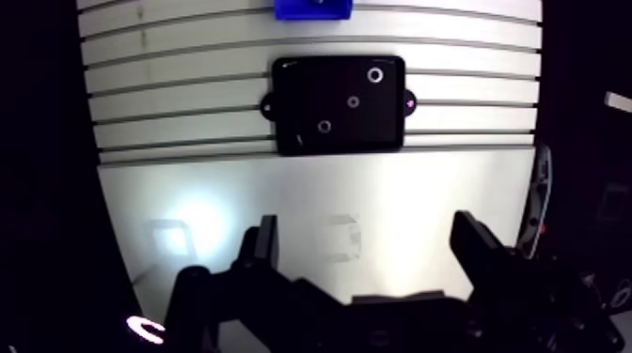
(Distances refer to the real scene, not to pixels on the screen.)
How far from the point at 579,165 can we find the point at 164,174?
2.07 meters

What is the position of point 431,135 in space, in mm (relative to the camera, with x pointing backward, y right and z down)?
(-570, 214, -74)

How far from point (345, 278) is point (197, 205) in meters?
0.30

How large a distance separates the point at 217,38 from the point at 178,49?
0.07m

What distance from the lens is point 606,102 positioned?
144.7 cm

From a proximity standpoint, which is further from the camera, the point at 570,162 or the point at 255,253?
the point at 570,162

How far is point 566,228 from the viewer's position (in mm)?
1746

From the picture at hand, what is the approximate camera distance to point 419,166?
57.8cm

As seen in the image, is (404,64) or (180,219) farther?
(180,219)

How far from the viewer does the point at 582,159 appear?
1582 millimetres

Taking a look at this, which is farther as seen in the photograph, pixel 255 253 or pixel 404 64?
pixel 404 64

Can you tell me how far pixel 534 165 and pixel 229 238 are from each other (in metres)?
0.59

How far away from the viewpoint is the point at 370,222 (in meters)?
0.62

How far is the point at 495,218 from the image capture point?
0.62 meters

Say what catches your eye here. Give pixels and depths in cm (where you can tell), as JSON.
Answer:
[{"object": "pale ring", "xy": [375, 74]}, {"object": "black tray", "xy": [310, 84], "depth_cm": 53.0}, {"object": "smooth plate", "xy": [310, 216], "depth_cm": 61.1}]

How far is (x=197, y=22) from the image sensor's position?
0.50 metres

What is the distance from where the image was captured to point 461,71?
1.742ft

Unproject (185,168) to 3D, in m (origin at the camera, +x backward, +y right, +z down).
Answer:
(-0.573, -0.192, -0.019)
